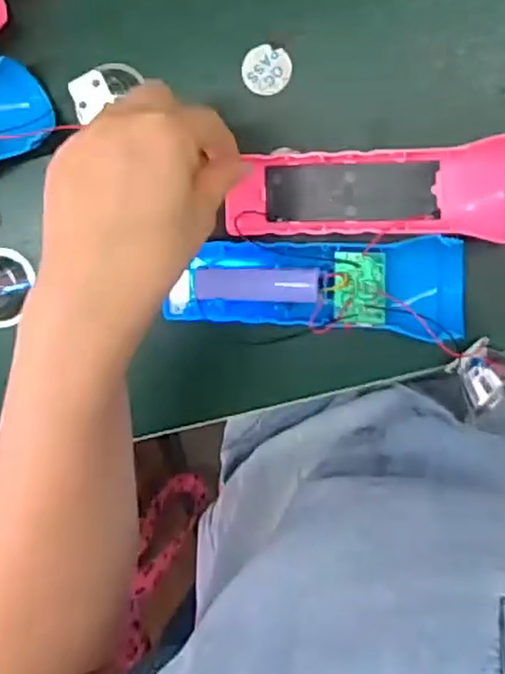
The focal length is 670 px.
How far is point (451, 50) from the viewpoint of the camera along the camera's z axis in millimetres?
319

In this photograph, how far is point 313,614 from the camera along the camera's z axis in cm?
24.1

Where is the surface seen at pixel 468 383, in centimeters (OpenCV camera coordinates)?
(10.8, 2.0, 33.6)

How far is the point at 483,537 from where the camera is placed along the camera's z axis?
0.245 metres

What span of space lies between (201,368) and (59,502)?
125mm

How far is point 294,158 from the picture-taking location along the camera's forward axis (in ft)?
1.111

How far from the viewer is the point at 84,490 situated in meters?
0.297

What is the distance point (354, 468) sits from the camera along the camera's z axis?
1.091 feet

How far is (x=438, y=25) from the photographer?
1.041ft

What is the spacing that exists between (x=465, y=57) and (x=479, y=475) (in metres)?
0.202

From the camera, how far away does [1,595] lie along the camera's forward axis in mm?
308

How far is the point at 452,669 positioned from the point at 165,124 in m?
0.205

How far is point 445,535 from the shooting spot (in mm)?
249

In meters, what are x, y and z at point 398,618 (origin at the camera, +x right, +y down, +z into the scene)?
(0.047, 0.084, 0.229)

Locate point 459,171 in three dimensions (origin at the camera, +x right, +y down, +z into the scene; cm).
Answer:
(10.4, -8.3, 31.9)

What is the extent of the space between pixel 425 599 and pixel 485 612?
1.9cm
